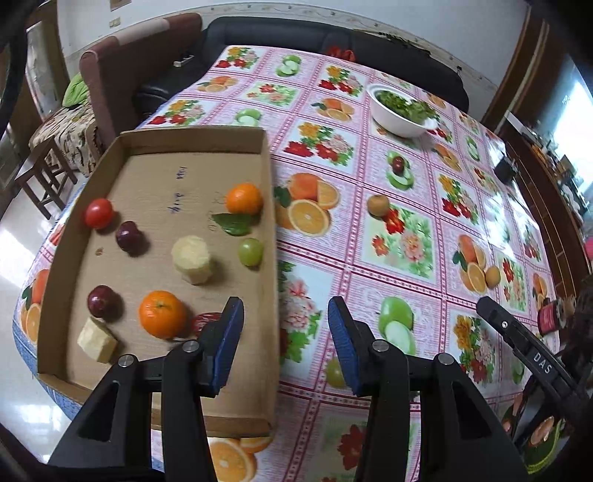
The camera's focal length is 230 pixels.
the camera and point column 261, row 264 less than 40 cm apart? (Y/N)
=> Y
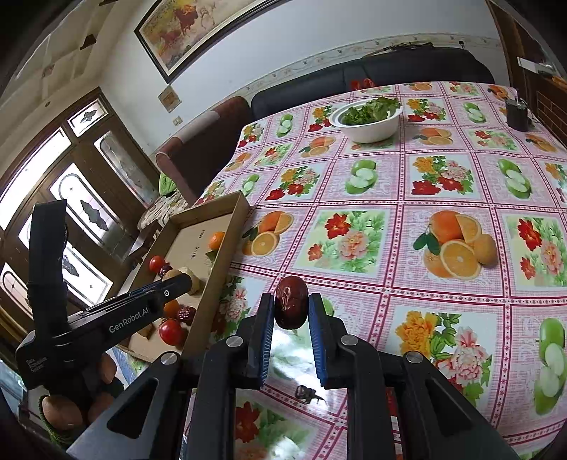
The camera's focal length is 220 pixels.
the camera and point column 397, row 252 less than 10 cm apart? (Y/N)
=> N
